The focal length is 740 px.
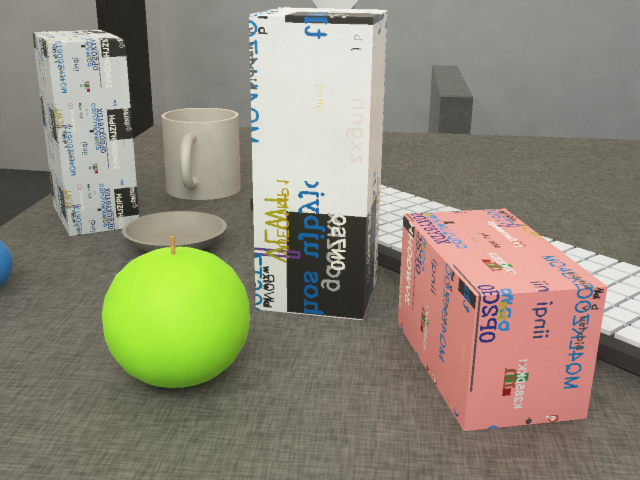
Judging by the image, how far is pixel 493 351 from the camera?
368 millimetres

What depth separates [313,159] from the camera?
46.7cm

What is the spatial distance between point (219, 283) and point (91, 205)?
0.952 feet

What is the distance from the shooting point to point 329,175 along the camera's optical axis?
0.469 m

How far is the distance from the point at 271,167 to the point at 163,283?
0.123 m

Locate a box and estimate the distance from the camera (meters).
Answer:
(316, 157), 0.466 meters

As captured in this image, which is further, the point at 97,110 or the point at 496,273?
the point at 97,110

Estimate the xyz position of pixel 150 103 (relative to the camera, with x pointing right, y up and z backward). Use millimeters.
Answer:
(-776, 625, -3406)

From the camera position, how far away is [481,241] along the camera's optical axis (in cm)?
42.3

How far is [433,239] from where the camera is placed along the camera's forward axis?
42.5 cm

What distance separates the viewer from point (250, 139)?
3.276ft

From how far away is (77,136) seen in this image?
24.41 inches

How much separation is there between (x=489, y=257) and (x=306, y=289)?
0.143 meters

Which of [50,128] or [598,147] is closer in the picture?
[50,128]

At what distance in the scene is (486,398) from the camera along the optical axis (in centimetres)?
37.8

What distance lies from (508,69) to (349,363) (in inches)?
122.90

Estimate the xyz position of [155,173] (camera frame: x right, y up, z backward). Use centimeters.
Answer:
(-18.5, 7.5, -83.7)

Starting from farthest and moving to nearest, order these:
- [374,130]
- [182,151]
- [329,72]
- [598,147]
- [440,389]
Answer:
[598,147] > [182,151] > [374,130] > [329,72] > [440,389]

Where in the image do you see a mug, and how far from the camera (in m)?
(203, 153), 0.730 m
